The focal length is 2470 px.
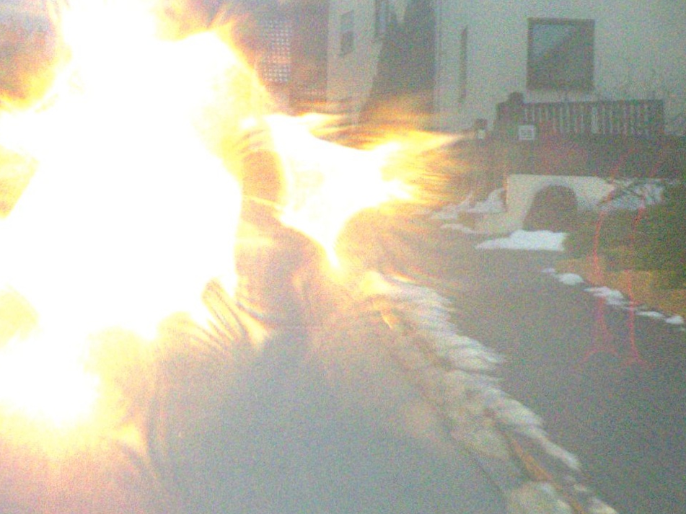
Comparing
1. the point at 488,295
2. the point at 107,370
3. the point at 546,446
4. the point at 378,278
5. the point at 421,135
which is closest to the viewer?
the point at 546,446

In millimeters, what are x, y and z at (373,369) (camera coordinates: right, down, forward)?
(207, 763, 16927)

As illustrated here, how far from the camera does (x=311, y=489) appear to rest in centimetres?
1105

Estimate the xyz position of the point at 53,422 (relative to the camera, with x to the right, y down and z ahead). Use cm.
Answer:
(-161, 92, 1369)

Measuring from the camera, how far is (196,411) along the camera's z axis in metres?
14.1

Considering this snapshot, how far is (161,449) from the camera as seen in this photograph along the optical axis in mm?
12581

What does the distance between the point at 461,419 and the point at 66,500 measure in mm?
3887

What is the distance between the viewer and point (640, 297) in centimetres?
2256

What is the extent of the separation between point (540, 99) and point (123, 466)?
1003 inches

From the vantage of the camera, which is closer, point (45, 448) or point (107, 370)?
point (45, 448)

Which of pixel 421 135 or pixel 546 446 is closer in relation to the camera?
pixel 546 446

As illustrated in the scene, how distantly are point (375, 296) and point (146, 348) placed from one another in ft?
19.0

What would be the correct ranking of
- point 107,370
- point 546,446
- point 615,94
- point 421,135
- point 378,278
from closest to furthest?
1. point 546,446
2. point 107,370
3. point 378,278
4. point 615,94
5. point 421,135

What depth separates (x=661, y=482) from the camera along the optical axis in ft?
35.9

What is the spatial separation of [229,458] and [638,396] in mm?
3339

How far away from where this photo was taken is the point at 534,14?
45317 millimetres

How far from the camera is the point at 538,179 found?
120 ft

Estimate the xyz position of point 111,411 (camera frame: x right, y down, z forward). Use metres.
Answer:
(-1.30, 0.87, 13.91)

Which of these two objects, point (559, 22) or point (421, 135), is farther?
point (421, 135)

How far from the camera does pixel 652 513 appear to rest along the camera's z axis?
9.96 metres

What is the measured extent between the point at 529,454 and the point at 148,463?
6.08 ft

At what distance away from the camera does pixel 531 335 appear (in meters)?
18.9

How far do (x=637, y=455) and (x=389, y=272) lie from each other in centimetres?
1506
